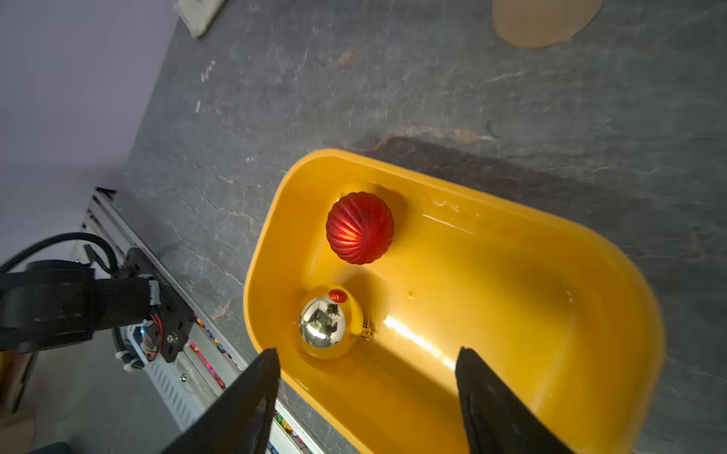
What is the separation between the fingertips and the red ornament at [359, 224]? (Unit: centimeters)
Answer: It's 11.3 centimeters.
